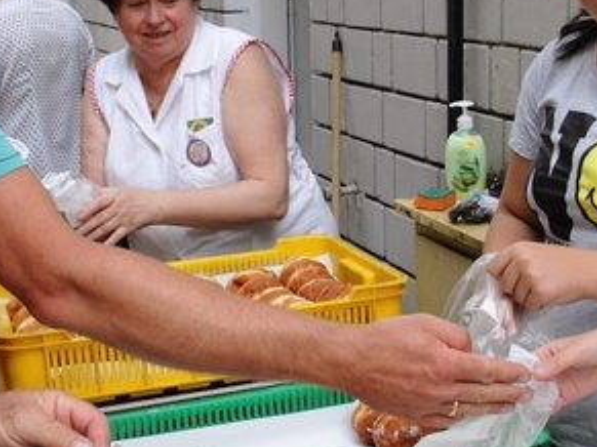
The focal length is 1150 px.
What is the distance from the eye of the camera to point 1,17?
5.15 m

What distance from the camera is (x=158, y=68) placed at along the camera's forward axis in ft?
12.7

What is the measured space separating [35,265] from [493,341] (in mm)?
837

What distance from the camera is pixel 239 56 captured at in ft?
12.4

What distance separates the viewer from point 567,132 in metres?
2.35

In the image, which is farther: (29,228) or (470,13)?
(470,13)

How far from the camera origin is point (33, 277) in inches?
83.2

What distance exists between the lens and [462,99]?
473 centimetres

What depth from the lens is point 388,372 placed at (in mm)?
1944

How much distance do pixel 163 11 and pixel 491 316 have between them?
2037 millimetres

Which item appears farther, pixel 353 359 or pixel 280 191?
pixel 280 191

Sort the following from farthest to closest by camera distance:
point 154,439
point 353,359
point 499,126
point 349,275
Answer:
point 499,126 → point 349,275 → point 154,439 → point 353,359

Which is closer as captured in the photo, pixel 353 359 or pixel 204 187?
pixel 353 359

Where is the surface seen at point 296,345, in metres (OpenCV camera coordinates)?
(0.00, 0.21, 2.02)

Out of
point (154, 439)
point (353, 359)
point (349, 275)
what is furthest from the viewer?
point (349, 275)

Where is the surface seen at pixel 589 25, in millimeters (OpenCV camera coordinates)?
(621, -422, 2440)

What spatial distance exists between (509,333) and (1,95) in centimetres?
353

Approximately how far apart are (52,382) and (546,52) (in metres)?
1.37

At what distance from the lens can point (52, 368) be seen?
2.73 meters

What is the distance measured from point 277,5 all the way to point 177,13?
3.99 metres

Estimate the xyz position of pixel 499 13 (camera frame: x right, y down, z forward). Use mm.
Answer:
(775, -811, 4410)

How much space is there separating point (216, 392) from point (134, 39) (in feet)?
4.79

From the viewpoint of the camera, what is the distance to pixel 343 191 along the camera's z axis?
6.13 m
